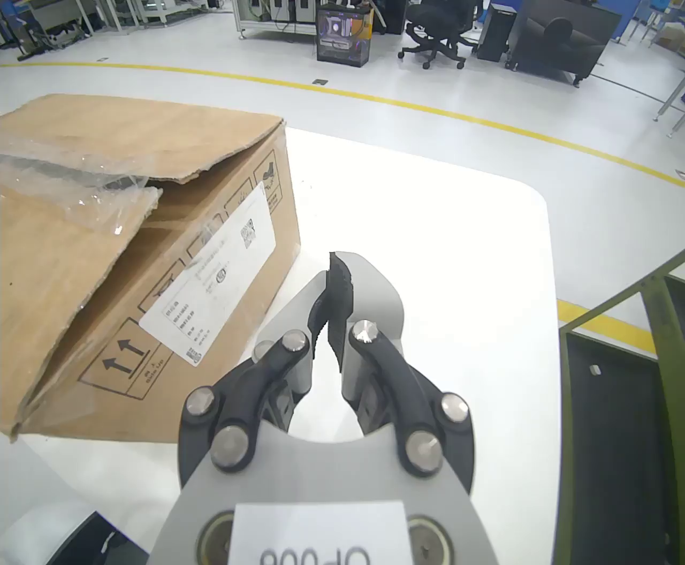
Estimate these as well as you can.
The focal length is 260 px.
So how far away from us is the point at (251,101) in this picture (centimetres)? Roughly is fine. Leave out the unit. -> 188
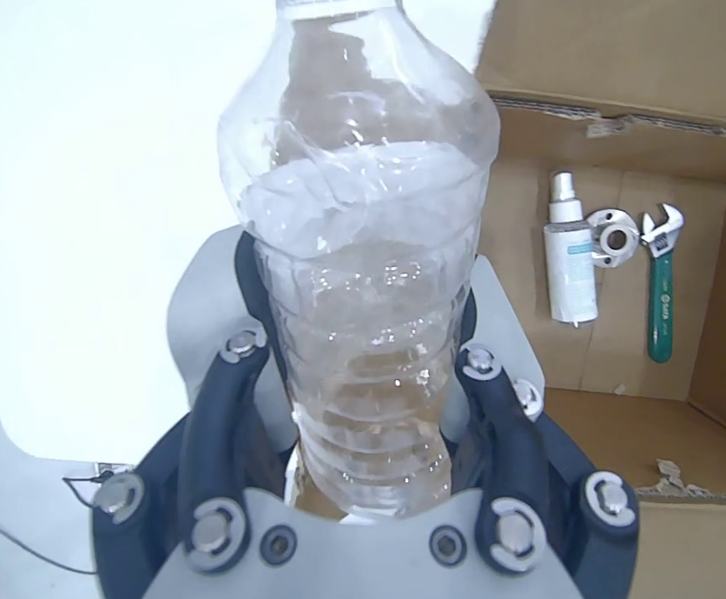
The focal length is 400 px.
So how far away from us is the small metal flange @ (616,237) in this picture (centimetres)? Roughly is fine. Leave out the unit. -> 30
